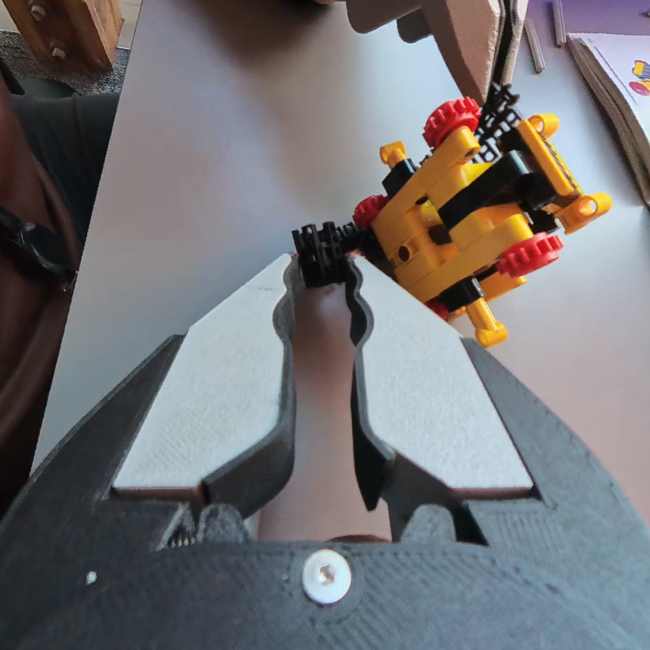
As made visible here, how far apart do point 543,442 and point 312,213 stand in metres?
0.137

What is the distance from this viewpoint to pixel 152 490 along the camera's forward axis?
65mm

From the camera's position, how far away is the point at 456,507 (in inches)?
2.56

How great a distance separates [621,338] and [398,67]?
179 millimetres

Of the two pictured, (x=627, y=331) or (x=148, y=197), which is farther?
(x=627, y=331)

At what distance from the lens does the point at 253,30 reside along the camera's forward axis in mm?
204

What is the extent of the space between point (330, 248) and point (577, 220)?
3.20 inches

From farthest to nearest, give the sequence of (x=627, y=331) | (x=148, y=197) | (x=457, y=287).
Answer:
(x=627, y=331) > (x=148, y=197) > (x=457, y=287)

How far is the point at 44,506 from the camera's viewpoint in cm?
6.3

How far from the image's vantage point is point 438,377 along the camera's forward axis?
8.5cm

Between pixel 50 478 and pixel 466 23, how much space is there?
15.8cm

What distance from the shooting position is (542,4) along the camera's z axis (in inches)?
9.80

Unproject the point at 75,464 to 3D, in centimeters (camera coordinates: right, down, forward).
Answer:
(-4.1, 2.3, 6.9)

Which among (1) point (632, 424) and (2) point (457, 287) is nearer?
(2) point (457, 287)

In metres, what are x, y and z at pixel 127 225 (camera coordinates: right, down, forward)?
(-0.081, -0.042, 0.165)

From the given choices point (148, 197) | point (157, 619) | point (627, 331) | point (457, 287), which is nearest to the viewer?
point (157, 619)

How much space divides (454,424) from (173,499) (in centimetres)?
4.9

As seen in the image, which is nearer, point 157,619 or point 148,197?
point 157,619

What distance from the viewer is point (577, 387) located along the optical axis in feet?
0.593

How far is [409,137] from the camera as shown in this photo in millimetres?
202

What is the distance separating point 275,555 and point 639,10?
39.1 cm

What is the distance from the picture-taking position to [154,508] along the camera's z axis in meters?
0.063

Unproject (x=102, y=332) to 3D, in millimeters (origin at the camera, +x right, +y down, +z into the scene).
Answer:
(-83, 2, 153)
